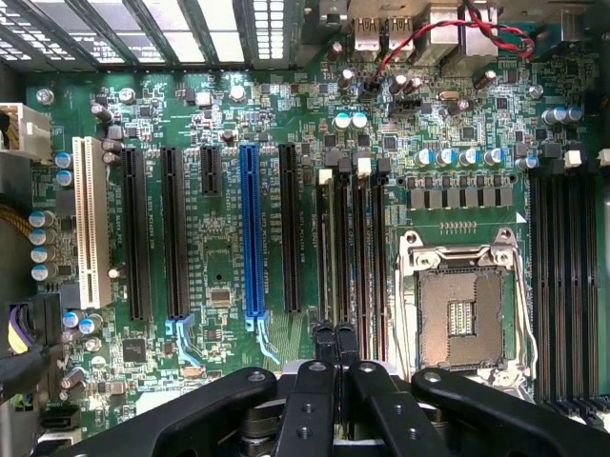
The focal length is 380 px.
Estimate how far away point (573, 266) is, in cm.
21.5
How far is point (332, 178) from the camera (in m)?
0.20
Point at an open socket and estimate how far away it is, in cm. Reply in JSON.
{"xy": [459, 305], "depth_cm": 21.3}
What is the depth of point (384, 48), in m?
0.20
